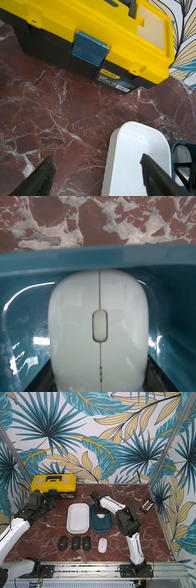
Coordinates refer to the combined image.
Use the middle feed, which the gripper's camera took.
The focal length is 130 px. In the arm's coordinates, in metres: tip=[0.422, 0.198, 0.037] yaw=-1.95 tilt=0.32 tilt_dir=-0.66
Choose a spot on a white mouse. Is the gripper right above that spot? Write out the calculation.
White mouse: pixel (98, 330)
Going straight down, the gripper lands at: (101, 359)
Error right in the image ≈ -0.003 m
Error up in the image ≈ 0.032 m
Image right, in the arm's axes = (cos(yaw), sin(yaw)) = (cos(-1.95), sin(-1.95)) = (-0.370, -0.929)
Image up, in the arm's axes = (-sin(yaw), cos(yaw)) = (0.929, -0.370)
Move = error right × image right + error up × image up = -0.003 × (-0.370, -0.929) + 0.032 × (0.929, -0.370) = (0.031, -0.009) m
Goal = tip + move = (0.422, 0.198) + (0.031, -0.009) = (0.453, 0.189) m
Distance to move = √(0.031² + (-0.009)²) = 0.032 m
Lined up (within 0.02 m)? 0.032 ≥ 0.02, so no
